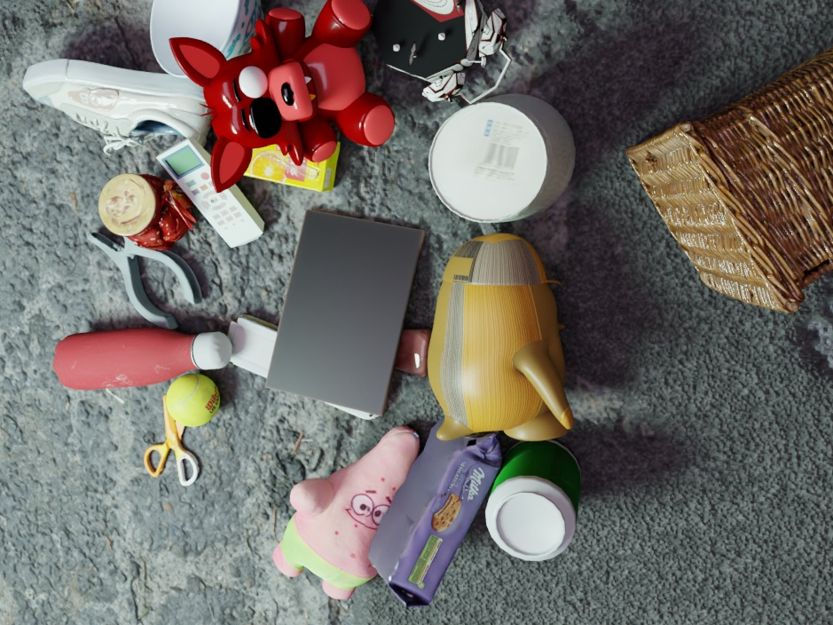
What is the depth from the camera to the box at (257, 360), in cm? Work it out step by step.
Opposite edges: (233, 354), (379, 416)
Physical size parallel to the image plane ≈ 18.8 cm
Size in pixels = √((379 − 233)² + (416 − 354)²) = 159 px
Focal length ≈ 810 px
Depth = focal length × physical size / size in pixels = 810 × 18.8 / 159 = 95.8 cm
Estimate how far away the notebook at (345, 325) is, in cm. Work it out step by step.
Opposite edges: (368, 220), (324, 403)
Physical size parallel to the image plane ≈ 21.1 cm
Size in pixels = √((368 − 324)² + (403 − 220)²) = 188 px
Depth = focal length × physical size / size in pixels = 810 × 21.1 / 188 = 90.9 cm
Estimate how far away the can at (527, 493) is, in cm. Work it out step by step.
Opposite edges: (532, 441), (532, 561)
Physical size parallel to the image plane ≈ 12.6 cm
Size in pixels = 561 − 441 = 120 px
Depth = focal length × physical size / size in pixels = 810 × 12.6 / 120 = 85.0 cm
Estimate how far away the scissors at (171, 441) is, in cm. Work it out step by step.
Opposite edges: (164, 396), (187, 486)
Physical size parallel to the image plane ≈ 12.0 cm
Size in pixels = √((187 − 164)² + (486 − 396)²) = 93 px
Depth = focal length × physical size / size in pixels = 810 × 12.0 / 93 = 104.5 cm
